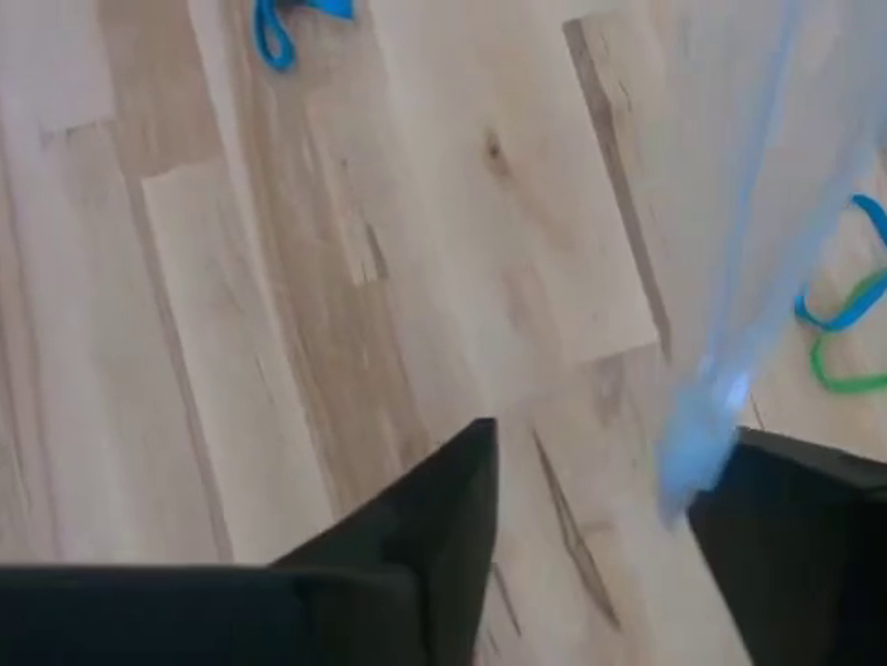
Along where the gripper points, the separation between its tips and the green strip is 163 mm.
To grasp the green strip, the jaws have to slide right.
